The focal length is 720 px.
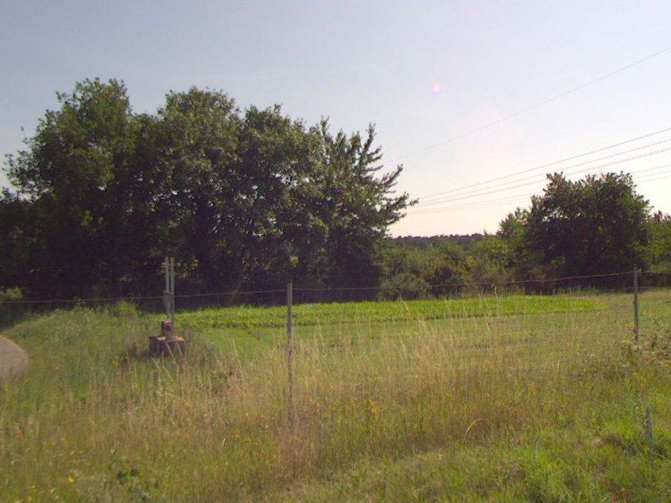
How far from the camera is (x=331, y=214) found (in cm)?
3110

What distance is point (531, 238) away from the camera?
45.9 metres

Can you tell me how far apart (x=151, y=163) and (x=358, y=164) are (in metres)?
12.2

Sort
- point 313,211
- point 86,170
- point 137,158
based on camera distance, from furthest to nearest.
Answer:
1. point 313,211
2. point 137,158
3. point 86,170

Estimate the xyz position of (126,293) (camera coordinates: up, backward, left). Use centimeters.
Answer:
(-156, -2806, 812)

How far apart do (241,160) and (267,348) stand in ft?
38.0

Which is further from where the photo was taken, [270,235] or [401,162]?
[401,162]

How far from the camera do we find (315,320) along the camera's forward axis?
78.3 ft

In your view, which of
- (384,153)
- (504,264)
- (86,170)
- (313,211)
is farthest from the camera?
(504,264)

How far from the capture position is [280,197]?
28.8 meters

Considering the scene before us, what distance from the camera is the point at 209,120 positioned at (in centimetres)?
3056

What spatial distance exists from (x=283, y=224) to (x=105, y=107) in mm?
8310

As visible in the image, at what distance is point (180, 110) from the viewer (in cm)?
3185

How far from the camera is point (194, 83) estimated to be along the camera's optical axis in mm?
32709

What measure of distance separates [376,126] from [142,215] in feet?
47.6

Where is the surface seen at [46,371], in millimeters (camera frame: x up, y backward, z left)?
(-2116, -13305, 5299)

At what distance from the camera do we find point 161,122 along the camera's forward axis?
28.4 meters

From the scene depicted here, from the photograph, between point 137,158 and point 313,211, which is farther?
point 313,211

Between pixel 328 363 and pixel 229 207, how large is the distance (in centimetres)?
1217

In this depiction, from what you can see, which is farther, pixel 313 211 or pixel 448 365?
pixel 313 211

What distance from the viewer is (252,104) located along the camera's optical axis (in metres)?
31.9

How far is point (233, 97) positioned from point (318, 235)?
8339mm

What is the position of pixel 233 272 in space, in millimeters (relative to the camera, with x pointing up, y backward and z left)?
(-879, -31553, 4438)
